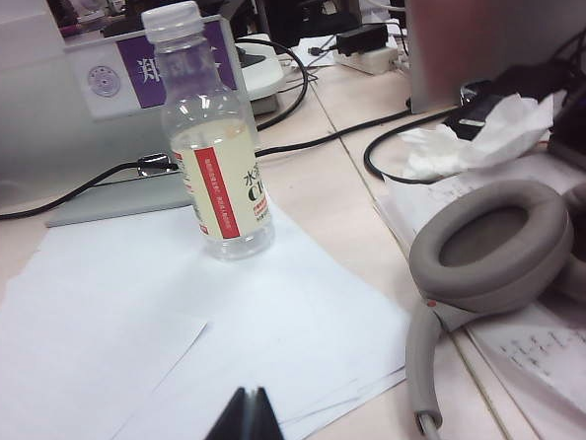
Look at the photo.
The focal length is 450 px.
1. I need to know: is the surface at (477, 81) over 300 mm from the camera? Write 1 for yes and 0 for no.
1
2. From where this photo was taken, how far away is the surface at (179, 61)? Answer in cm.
31.9 cm
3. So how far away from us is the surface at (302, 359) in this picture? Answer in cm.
28.4 cm
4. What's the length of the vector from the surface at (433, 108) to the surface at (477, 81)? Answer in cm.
6.3 cm
